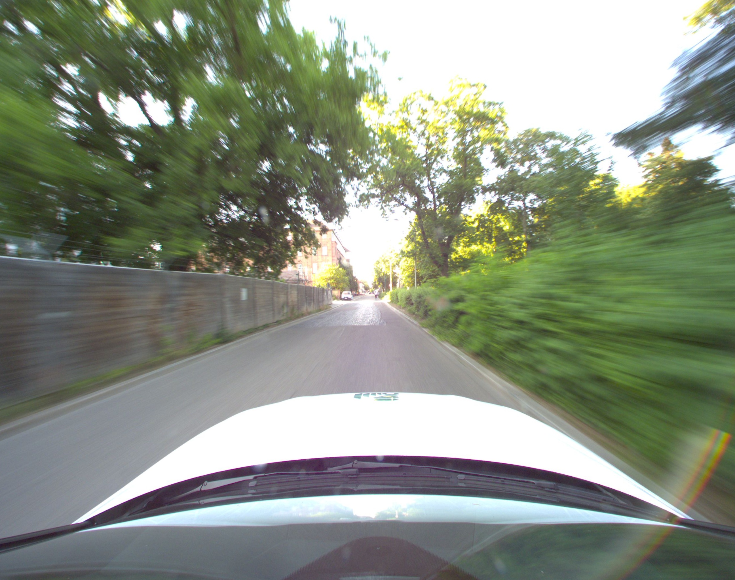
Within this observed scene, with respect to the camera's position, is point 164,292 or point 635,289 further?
point 164,292

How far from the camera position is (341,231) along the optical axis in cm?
1333

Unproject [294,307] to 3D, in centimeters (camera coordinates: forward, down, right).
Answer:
(1762, 120, -500)

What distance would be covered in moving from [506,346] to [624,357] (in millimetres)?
2438

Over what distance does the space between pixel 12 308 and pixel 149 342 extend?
2.54 meters

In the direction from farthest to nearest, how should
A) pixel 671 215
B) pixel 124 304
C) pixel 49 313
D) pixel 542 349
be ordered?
pixel 124 304 → pixel 49 313 → pixel 671 215 → pixel 542 349

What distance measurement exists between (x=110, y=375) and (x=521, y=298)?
736 cm

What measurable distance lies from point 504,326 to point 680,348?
8.65 ft

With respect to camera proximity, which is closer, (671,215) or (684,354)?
(684,354)

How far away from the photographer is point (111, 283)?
17.5ft

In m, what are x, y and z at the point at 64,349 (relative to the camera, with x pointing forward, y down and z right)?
(4.52, 0.99, -5.07)

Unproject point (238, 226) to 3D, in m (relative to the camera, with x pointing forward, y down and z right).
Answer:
(9.83, -2.20, -4.81)

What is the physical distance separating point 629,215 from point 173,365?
386 inches

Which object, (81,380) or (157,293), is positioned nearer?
(81,380)

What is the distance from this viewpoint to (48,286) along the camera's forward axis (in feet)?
14.0

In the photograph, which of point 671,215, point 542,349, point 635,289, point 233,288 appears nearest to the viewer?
point 635,289

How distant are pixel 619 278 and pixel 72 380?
7902 mm

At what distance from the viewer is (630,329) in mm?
2236

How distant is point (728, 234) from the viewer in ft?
7.84

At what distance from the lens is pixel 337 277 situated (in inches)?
2316

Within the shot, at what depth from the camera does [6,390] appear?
3.81 metres

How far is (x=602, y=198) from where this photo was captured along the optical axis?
5.16 meters

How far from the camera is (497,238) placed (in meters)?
29.6
